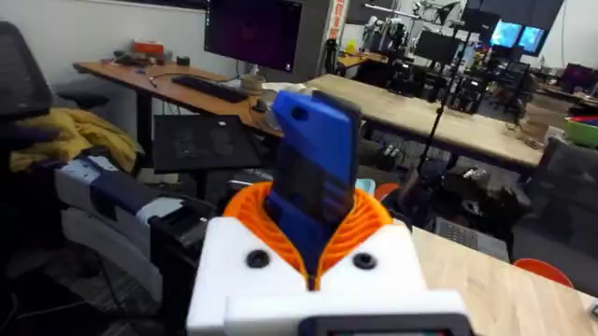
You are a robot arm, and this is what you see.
The distance from the camera to the spot at pixel (121,135) is 1.6 m.
Of the pair the spot at pixel (93,262) and the spot at pixel (561,61), the one farther out is the spot at pixel (561,61).
In this image, the depth of the spot at pixel (113,101) is roughly 2.0 m.
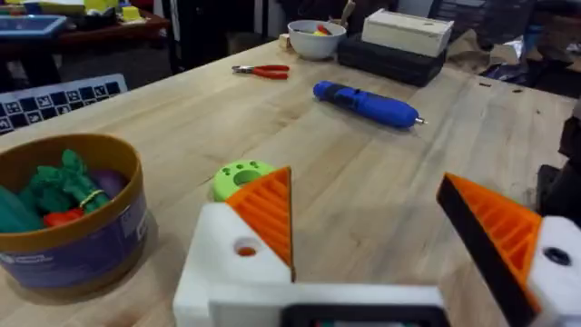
The distance from the camera to the spot at pixel (83,104) is 1.4 m.
Of the pair the bucket near (83,254) and the spot at pixel (100,128), the one farther out is the spot at pixel (100,128).
In this image, the depth of the spot at pixel (80,22) is roughly 1.3 m.
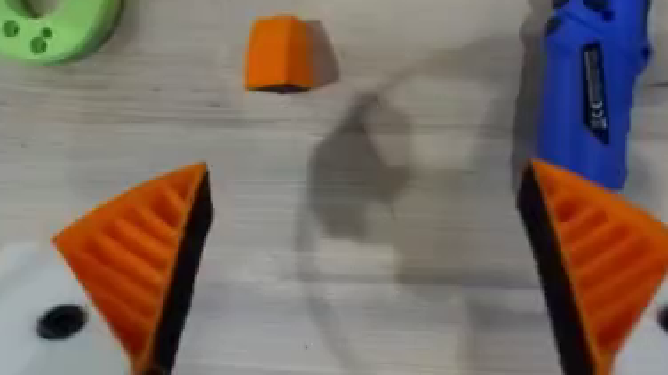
The distance from the camera to the spot at pixel (16,212) is 0.4 m.
Of the pair the spot at pixel (340,230) and the spot at pixel (601,130), the one farther out is the spot at pixel (340,230).
In this image, the depth of the spot at pixel (437,189) is roughly 0.4 m.
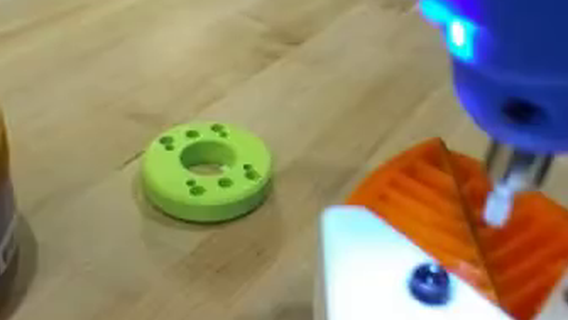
The distance from the camera to the green disc near (207,170) is 0.4 m.
Of the pair the spot at pixel (41,292) and the spot at pixel (244,26), the one farther out is the spot at pixel (244,26).
In this image, the depth of the spot at pixel (298,104) is roughly 0.5 m.
